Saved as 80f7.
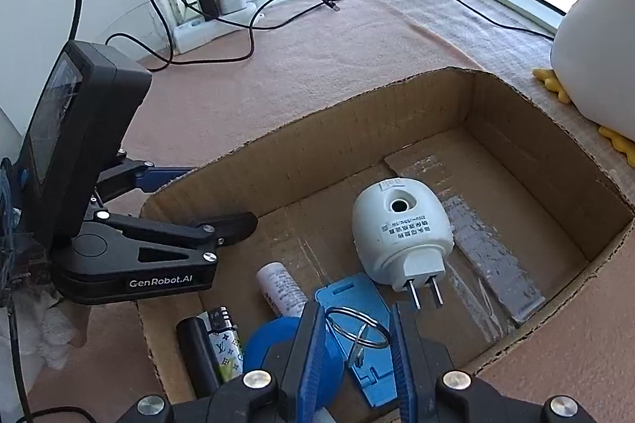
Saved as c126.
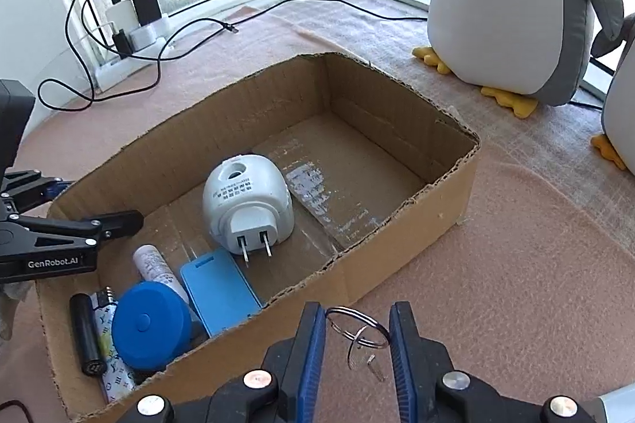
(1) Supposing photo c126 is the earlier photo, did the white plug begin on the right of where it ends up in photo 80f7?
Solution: No.
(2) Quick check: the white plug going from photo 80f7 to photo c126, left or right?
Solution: Left.
